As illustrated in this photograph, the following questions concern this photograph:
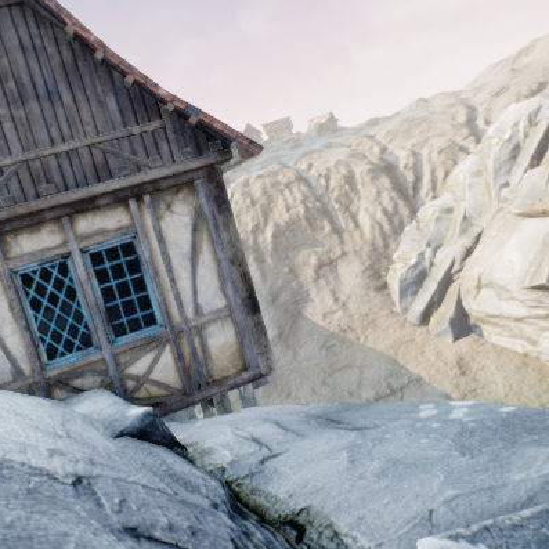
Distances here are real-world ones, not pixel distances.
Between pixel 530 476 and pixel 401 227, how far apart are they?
33.8 m

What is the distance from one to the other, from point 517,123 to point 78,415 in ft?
107

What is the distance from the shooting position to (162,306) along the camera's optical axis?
227 inches

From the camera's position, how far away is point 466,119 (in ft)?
156

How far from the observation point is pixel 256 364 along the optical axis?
631 centimetres

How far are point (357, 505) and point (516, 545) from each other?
1036 millimetres

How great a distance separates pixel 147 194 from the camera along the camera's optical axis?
5.55 metres

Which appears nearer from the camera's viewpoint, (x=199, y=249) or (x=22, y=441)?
(x=22, y=441)

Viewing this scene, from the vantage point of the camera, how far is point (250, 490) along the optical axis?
3872 millimetres

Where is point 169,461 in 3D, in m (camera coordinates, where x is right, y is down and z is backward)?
(-0.87, 1.51, -3.63)

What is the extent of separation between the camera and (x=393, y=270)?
31.9m

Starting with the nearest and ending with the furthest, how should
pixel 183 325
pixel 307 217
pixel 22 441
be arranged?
pixel 22 441 < pixel 183 325 < pixel 307 217

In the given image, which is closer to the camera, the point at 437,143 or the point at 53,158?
the point at 53,158

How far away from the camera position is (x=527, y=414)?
4.20m

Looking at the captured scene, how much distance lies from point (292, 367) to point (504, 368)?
10.5 meters

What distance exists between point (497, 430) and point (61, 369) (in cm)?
470

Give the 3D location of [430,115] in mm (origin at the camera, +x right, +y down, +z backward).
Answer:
(18191, -19091, -54237)

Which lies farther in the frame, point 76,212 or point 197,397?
point 197,397

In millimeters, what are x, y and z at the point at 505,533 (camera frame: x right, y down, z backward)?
(1179, 1339, -2610)

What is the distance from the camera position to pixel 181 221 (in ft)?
19.0

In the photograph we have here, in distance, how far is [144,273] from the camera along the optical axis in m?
5.67

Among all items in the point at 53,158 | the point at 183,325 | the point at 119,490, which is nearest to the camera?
the point at 119,490

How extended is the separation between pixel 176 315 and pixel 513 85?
56.5m
